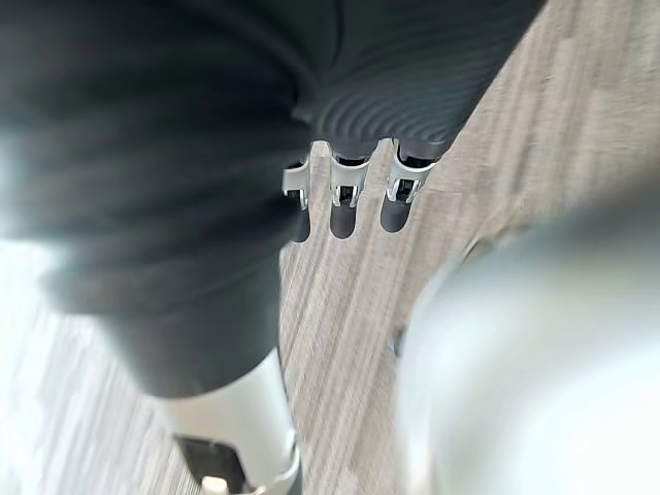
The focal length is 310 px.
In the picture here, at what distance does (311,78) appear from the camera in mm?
61

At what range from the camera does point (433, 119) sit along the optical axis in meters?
0.090

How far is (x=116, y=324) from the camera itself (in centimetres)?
5.8

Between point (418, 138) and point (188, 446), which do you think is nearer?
point (188, 446)

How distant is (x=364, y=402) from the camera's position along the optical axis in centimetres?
60.5

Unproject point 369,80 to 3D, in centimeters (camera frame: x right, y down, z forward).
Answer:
(1.1, -4.2, 7.2)

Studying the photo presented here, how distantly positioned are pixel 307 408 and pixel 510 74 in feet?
2.466

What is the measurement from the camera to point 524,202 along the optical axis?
1.714 feet

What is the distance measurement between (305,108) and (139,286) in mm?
48

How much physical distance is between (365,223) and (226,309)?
605 mm

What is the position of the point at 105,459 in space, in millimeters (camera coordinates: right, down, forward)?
(-664, 611, 944)

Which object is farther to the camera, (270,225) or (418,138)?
(418,138)

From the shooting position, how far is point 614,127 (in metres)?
0.478

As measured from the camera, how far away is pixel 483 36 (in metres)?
0.065

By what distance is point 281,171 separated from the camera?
6.4cm

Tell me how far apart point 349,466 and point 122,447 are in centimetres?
73.2

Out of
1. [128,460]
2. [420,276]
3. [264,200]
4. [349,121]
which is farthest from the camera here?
[128,460]

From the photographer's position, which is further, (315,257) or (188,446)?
(315,257)

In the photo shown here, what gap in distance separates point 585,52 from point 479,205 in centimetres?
29.9

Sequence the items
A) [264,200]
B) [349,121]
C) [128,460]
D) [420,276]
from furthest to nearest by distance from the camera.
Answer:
[128,460], [420,276], [349,121], [264,200]

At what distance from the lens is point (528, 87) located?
53.9 cm

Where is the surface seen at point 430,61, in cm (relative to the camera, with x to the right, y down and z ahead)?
(2.4, -4.4, 6.9)

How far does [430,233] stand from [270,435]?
1.849ft
